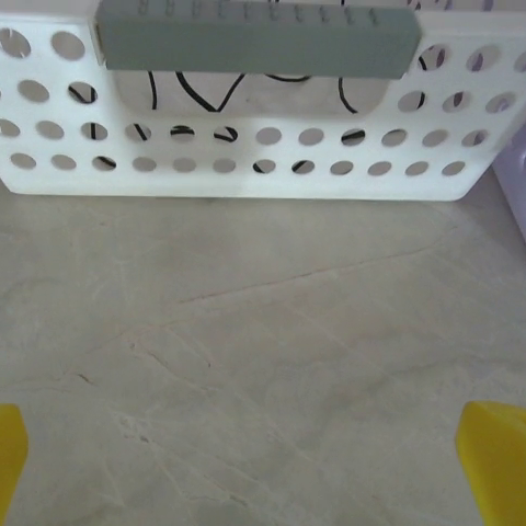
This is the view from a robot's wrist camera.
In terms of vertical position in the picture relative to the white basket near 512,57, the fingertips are further down.
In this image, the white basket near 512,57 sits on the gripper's right.
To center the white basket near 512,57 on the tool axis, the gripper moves 8cm right and 7cm up.
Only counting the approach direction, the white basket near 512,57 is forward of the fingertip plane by 6cm.
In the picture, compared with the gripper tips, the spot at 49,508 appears lower.
